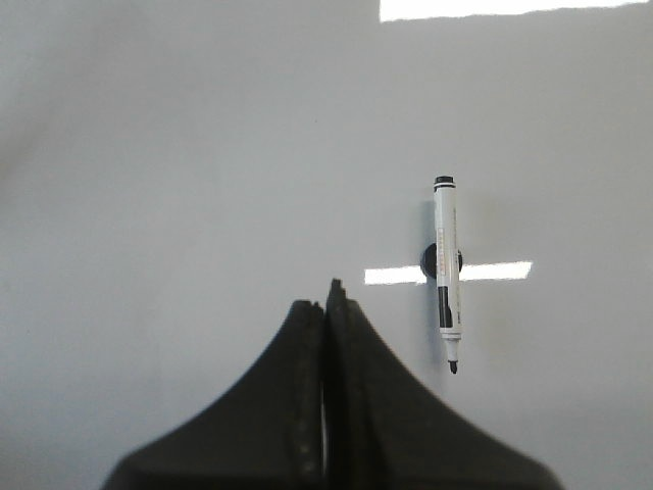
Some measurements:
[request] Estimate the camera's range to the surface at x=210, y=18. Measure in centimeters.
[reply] 41.8 cm
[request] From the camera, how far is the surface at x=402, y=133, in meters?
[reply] 0.395 m
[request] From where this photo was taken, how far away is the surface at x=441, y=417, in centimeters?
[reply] 7.2 cm
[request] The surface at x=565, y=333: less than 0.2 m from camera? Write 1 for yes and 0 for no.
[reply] 0
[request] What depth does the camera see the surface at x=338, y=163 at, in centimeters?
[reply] 39.1 cm
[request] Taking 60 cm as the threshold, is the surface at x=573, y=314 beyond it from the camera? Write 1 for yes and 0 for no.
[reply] 0
